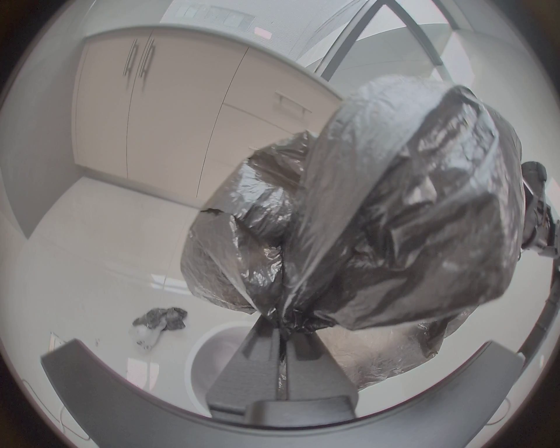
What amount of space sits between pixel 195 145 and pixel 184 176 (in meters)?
0.16

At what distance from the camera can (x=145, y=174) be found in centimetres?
52.9

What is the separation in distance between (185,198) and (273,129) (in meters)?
0.56

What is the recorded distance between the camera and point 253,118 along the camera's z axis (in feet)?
1.57

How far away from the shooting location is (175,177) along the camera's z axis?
1.901 ft

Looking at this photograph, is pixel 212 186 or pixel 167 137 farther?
pixel 212 186

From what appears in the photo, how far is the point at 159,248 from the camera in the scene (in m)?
0.52

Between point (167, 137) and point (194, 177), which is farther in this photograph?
point (194, 177)

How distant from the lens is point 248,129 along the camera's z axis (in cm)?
50.5

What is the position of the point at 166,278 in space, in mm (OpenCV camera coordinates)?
(-426, 203, 465)

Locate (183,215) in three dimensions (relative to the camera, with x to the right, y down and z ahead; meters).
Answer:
(-0.503, -0.049, 0.698)

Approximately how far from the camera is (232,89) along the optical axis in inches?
15.47

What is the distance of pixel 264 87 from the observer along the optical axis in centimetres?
40.4

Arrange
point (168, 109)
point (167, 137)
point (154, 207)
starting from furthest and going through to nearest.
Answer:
point (154, 207)
point (167, 137)
point (168, 109)

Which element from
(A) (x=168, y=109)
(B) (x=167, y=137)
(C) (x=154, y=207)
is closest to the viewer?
(A) (x=168, y=109)

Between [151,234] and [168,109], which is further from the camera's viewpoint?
[151,234]

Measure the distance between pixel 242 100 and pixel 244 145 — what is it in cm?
17.1

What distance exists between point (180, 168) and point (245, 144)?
305 millimetres

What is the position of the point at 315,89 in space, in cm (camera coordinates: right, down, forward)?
(12.6, -48.8, 42.3)

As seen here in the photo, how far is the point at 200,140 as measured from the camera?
498 millimetres

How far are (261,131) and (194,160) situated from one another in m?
0.30

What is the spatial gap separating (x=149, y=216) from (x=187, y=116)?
48.6cm

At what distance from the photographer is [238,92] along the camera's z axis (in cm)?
40.4
